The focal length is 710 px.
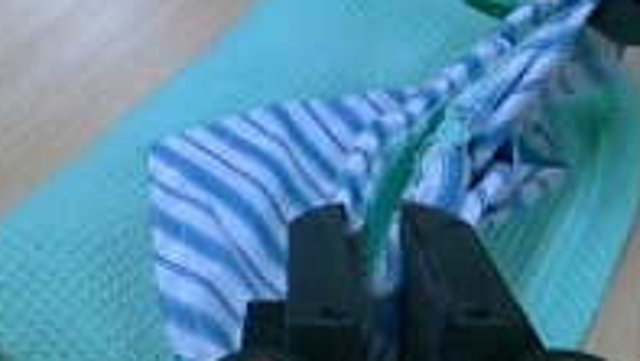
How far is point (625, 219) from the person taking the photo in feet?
0.58

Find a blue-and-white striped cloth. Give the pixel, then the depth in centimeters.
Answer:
(264, 180), 16.0 centimeters

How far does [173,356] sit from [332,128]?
7.4 cm

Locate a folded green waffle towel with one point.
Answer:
(86, 274)

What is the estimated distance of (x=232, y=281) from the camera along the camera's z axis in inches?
5.42

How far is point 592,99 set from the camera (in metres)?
0.19

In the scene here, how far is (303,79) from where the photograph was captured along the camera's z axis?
0.625 ft

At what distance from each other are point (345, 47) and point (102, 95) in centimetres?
7.6

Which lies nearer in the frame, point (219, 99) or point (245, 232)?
point (245, 232)

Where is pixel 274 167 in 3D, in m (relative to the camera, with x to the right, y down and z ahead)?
(-0.011, -0.003, 0.163)

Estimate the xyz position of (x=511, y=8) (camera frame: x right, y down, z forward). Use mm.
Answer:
(56, -51, 212)

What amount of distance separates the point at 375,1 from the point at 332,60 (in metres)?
0.03

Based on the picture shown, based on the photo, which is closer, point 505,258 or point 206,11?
point 505,258

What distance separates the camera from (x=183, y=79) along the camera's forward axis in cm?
18.9

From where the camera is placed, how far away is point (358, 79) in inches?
7.65

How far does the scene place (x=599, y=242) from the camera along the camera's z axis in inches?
6.85

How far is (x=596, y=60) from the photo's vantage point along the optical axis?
162mm

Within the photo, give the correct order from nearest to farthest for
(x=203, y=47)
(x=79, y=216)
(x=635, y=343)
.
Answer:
(x=79, y=216)
(x=635, y=343)
(x=203, y=47)
